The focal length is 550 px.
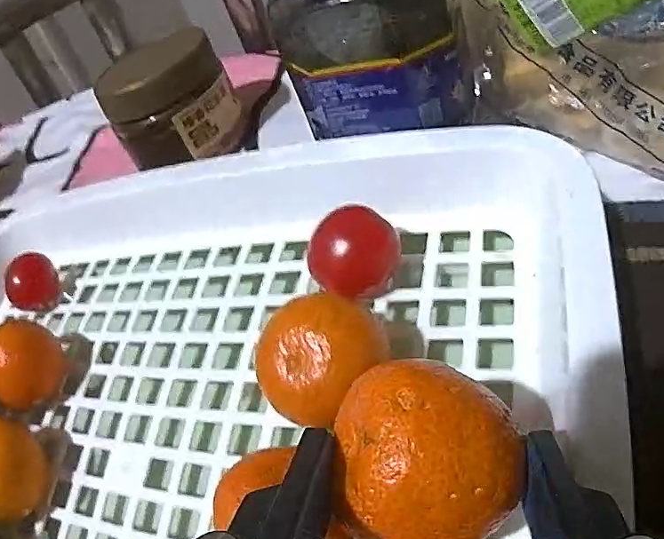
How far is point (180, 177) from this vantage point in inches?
9.23

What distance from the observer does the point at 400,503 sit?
0.103 metres

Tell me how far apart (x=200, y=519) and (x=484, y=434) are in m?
0.100

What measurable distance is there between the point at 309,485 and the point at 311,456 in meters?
0.011

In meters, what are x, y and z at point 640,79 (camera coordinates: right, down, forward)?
(0.114, -0.075, 0.175)

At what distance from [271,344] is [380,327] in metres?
0.031

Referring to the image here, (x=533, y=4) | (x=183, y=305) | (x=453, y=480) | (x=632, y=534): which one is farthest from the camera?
(x=183, y=305)

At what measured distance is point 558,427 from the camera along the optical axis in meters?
0.133

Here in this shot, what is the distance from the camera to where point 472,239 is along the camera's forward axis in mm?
191

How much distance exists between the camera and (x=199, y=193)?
0.231m

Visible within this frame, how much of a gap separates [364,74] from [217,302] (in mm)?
103

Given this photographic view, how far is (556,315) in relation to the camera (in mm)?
151

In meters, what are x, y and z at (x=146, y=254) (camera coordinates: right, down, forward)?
(-0.089, -0.008, 0.250)

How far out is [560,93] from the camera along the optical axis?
0.203 m

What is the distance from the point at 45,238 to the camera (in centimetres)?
28.0

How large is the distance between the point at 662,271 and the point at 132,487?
20.3cm

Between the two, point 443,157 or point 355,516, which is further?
point 443,157

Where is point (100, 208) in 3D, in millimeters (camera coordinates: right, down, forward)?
(-116, -31, 254)

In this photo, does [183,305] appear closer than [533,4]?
No

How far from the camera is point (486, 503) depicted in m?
0.103

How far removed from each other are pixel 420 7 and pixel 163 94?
0.149m

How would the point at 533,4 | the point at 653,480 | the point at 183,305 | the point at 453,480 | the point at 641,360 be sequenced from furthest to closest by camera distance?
the point at 183,305 > the point at 533,4 > the point at 641,360 > the point at 653,480 > the point at 453,480

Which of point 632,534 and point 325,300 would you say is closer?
point 632,534
